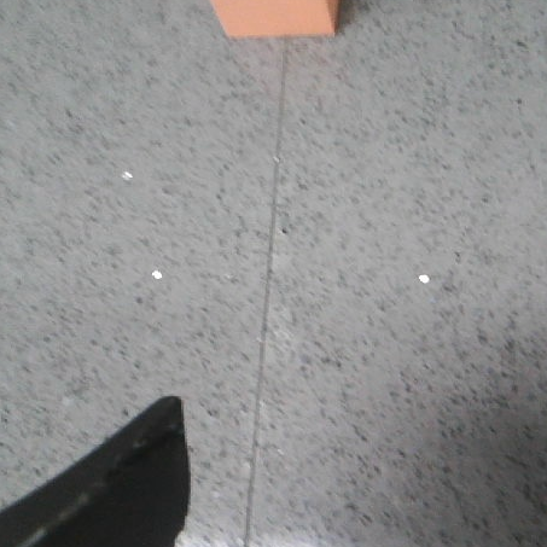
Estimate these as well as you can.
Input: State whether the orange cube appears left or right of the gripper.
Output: Left.
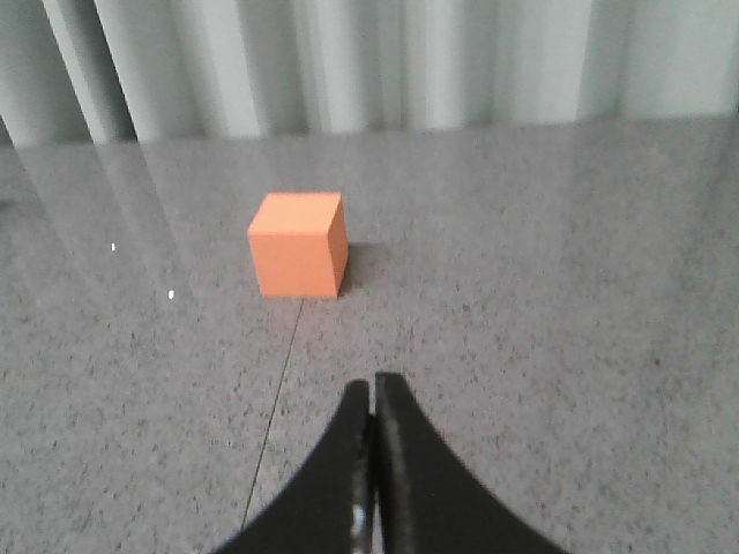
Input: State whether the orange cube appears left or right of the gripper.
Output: Left.
